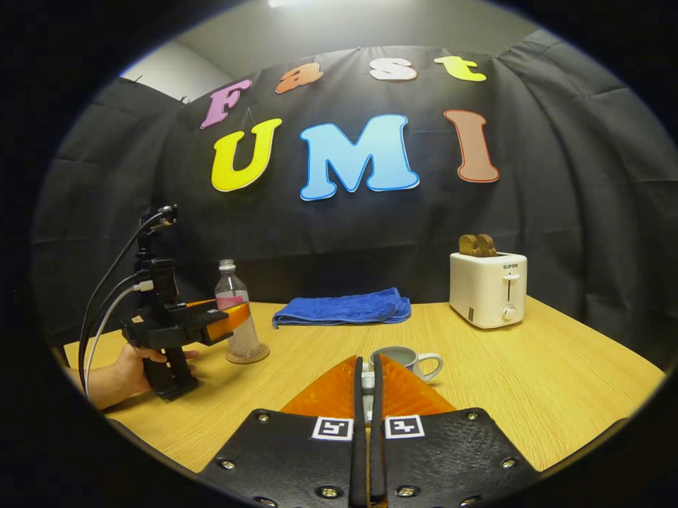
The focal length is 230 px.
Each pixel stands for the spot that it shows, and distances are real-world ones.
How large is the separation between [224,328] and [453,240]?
1.952 feet

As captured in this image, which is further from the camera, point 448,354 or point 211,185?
point 211,185

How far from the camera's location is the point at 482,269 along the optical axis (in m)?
0.364

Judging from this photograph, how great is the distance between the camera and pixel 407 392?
0.287 ft

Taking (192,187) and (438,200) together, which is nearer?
(438,200)

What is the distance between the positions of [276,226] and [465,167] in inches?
24.42

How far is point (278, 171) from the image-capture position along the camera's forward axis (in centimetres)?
68.6

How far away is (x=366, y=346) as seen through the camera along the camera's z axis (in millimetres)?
393

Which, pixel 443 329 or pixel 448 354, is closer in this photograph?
pixel 448 354

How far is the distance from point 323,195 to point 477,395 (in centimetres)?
65.0

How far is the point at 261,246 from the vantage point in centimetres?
72.0

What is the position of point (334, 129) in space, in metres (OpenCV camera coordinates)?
(-0.027, -0.461, 0.638)

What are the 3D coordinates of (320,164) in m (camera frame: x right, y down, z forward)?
(-0.062, -0.316, 0.652)

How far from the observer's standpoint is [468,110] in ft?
1.725

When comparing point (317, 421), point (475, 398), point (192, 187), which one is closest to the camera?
point (317, 421)

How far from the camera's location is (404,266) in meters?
0.618

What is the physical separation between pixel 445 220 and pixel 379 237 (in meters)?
0.198

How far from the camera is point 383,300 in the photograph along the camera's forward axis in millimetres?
576

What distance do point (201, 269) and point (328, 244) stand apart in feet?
1.747

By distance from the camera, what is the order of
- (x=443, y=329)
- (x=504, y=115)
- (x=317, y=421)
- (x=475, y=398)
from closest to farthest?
(x=317, y=421) < (x=475, y=398) < (x=443, y=329) < (x=504, y=115)

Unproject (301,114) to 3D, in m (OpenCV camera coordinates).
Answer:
(-0.151, -0.569, 0.667)

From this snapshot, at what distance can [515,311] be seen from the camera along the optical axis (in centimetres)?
32.7

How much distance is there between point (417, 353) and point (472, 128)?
2.472 feet
